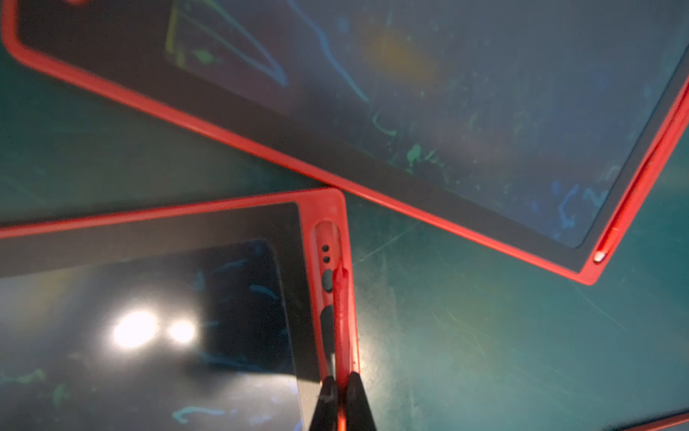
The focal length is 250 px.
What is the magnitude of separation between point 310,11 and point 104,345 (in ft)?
0.345

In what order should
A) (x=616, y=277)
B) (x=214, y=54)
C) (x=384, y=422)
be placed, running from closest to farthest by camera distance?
(x=214, y=54) → (x=384, y=422) → (x=616, y=277)

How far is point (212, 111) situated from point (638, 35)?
150 millimetres

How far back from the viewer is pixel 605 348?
0.150 meters

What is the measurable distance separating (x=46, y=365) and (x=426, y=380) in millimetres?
136

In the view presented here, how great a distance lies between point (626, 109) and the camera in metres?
0.107

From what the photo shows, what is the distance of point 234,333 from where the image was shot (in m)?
0.082

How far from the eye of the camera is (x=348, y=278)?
84mm

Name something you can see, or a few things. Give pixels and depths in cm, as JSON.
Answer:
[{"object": "thin red stylus", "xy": [340, 302], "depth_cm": 7.9}, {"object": "dark writing tablet", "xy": [138, 220], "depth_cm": 6.8}]

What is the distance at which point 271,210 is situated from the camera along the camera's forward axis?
0.077 meters

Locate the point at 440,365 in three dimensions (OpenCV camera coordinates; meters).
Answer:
(0.045, 0.065, 0.115)

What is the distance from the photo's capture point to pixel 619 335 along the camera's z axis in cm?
15.0

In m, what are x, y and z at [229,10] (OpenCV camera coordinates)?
(-0.028, -0.046, 0.065)

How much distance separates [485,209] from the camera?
9.9 centimetres

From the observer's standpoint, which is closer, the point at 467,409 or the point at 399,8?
the point at 399,8

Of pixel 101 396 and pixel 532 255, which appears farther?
pixel 532 255

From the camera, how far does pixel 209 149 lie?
71mm

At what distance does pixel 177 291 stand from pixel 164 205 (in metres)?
0.024
